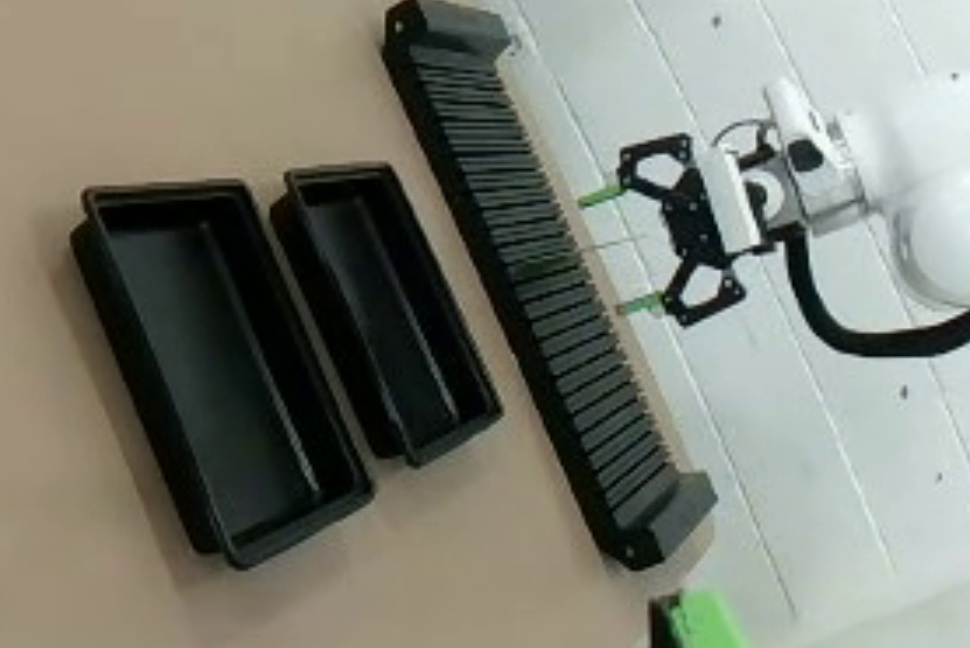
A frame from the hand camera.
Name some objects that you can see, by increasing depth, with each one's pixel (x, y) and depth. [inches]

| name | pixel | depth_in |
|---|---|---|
| black plastic tray | [253, 450] | 25.1 |
| black plastic tray | [414, 380] | 31.4 |

